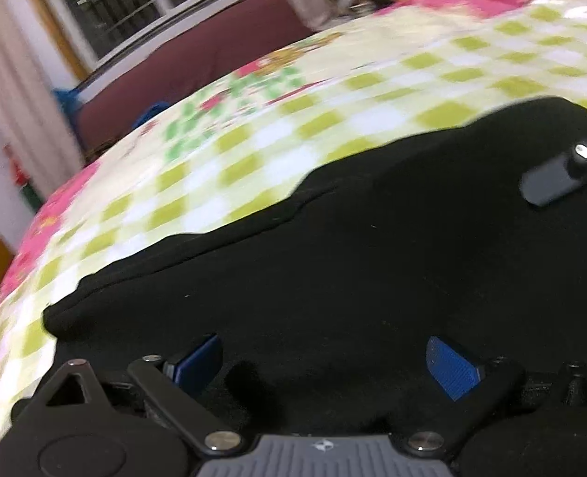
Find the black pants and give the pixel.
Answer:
[367, 270]

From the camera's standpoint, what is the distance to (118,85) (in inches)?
71.54

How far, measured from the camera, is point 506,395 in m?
0.068

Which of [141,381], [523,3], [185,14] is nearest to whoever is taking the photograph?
[141,381]

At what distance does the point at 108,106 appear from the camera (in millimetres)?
1843

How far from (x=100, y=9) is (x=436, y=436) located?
2.767m

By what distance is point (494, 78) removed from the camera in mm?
350

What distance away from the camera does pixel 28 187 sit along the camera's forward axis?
187.6 centimetres

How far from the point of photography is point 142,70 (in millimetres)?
1794

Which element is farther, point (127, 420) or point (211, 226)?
point (211, 226)

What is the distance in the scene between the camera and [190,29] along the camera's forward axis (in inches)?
70.05

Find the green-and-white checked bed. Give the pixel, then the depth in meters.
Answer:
(274,140), 0.446 meters

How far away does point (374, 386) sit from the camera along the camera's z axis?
0.135m

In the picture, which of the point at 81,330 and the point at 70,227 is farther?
the point at 70,227

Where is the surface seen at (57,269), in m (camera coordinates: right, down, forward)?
(-0.359, 0.041, 0.437)

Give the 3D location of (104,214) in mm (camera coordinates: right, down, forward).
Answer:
(-327, -44, 536)

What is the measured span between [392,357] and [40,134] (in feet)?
8.089

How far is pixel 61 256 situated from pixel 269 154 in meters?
0.369

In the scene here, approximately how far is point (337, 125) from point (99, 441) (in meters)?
0.397
